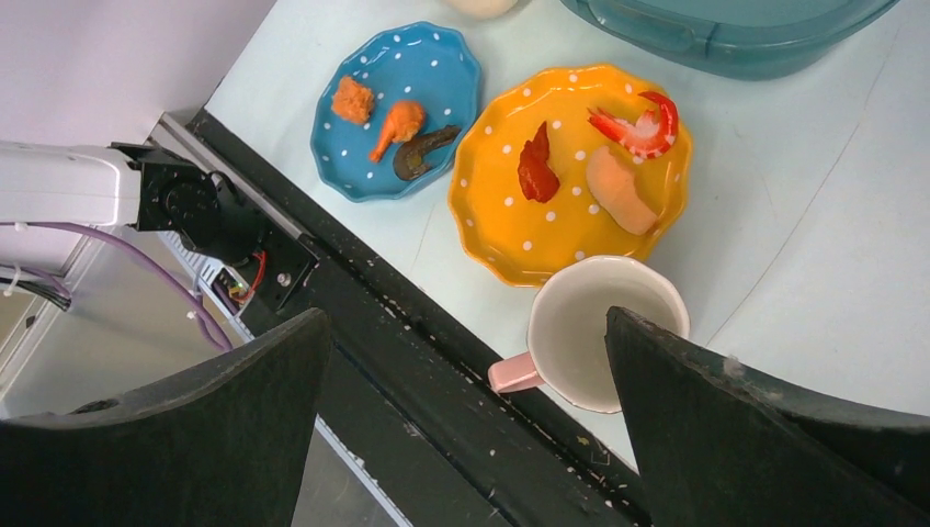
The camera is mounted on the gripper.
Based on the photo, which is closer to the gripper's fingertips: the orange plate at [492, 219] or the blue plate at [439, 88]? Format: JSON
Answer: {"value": "orange plate"}
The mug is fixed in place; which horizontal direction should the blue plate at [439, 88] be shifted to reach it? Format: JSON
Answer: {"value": "right"}
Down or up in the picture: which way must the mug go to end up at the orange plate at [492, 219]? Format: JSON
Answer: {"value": "up"}
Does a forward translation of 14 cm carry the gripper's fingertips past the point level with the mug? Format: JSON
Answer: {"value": true}
